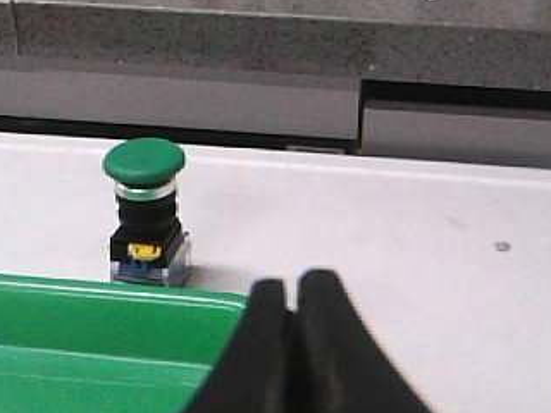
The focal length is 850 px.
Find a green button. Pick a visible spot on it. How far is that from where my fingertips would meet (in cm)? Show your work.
Where the fingertips would meet: pixel (309, 339), depth ≈ 11.7 cm
Green button: pixel (142, 162), depth ≈ 39.2 cm
Forward = object depth − fingertip depth = 39.2 − 11.7 = 27.5 cm
Right of the fingertips ≈ -7.0 cm
Down from the fingertips ≈ -0.6 cm
Straight-line distance = √(forward² + right² + down²) = √(27.5² + (-7.0)² + (-0.6)²) = 28.4 cm
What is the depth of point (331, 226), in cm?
48.4
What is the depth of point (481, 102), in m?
0.55
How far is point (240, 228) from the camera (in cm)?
48.2
